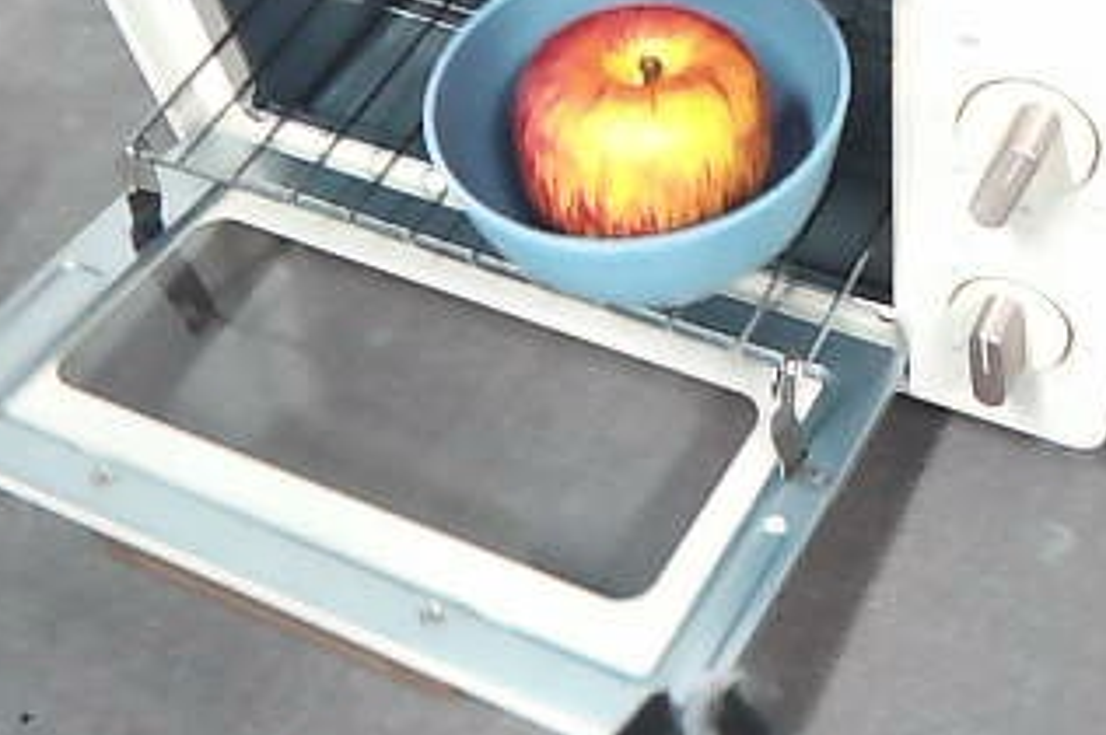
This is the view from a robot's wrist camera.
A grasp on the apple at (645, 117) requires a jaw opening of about 72 millimetres.
